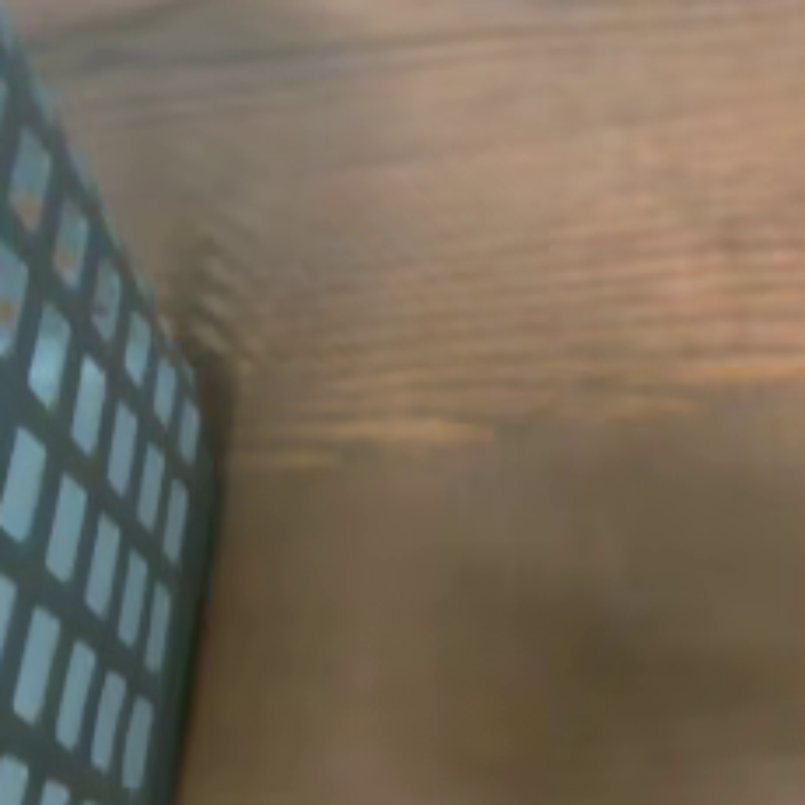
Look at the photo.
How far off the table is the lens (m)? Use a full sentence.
The camera is 0.351 metres above the table.

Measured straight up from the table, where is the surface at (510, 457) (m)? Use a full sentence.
Relative to the table, the height of the surface at (510, 457) is 0.000 metres.

